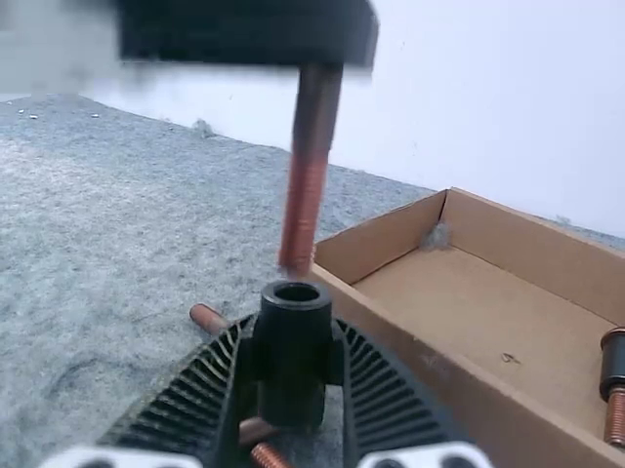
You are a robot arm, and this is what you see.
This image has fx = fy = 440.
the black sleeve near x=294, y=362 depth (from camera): 117 millimetres
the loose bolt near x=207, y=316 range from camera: 219 millimetres
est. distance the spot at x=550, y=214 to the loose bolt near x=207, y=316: 323 millimetres
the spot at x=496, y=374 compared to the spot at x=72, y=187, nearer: The spot at x=496, y=374
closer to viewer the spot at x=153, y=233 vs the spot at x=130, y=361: The spot at x=130, y=361
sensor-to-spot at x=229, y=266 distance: 279 millimetres
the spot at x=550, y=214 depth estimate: 395 millimetres
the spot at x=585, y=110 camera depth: 351 millimetres
